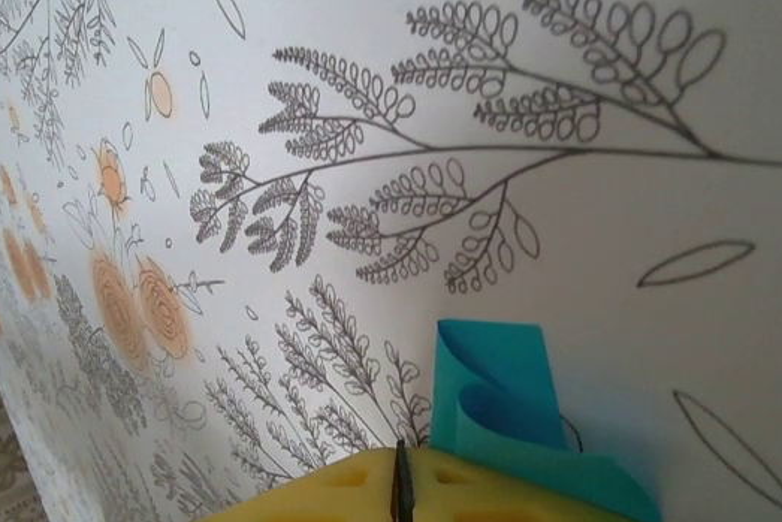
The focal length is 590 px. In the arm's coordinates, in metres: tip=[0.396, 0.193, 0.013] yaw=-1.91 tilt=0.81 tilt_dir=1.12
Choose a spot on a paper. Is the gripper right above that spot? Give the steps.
Paper: pixel (504, 392)
Where the gripper would land: (412, 465)
Offset right in the image ≈ 0.017 m
Offset up in the image ≈ 0.023 m
Image right, in the arm's axes = (cos(yaw), sin(yaw)) = (cos(-1.91), sin(-1.91)) = (-0.333, -0.943)
Image up, in the arm's axes = (-sin(yaw), cos(yaw)) = (0.943, -0.333)
Move = offset right · image right + offset up · image up = 0.017 · (-0.333, -0.943) + 0.023 · (0.943, -0.333) = (0.016, -0.024) m
New position = tip + move = (0.396, 0.193) + (0.016, -0.024) = (0.412, 0.169) m
Length of the move = √(0.016² + (-0.024)²) = 0.029 m
Lined up (within 0.02 m)? 0.029 ≥ 0.02, so no
